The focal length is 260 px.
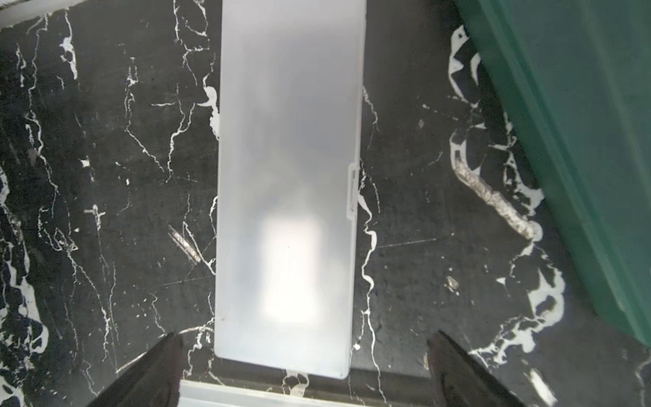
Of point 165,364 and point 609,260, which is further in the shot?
point 609,260

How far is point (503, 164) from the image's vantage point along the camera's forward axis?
0.143m

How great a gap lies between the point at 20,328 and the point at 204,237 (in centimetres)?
15.8

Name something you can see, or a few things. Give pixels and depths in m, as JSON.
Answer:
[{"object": "green pencil case", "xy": [592, 121], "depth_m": 0.118}, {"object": "frosted pencil case", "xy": [287, 162], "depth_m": 0.152}]

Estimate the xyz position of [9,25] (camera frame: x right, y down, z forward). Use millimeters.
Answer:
(-222, -117, 165)

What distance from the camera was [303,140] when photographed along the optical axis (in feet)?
0.496

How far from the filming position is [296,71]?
5.89 inches

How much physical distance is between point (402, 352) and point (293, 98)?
0.147 m

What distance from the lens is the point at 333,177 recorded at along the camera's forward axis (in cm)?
15.0

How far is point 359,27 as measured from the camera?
14.5 cm

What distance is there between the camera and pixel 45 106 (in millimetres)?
165

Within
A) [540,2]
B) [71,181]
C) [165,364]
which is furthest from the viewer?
[71,181]

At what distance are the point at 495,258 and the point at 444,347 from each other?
0.247 ft

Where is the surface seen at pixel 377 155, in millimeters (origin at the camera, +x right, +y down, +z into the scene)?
(28, -25, 148)

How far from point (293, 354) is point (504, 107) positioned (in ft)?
0.555

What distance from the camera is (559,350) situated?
14.5cm

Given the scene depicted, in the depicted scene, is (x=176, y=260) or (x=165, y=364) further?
(x=176, y=260)

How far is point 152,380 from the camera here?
71 mm
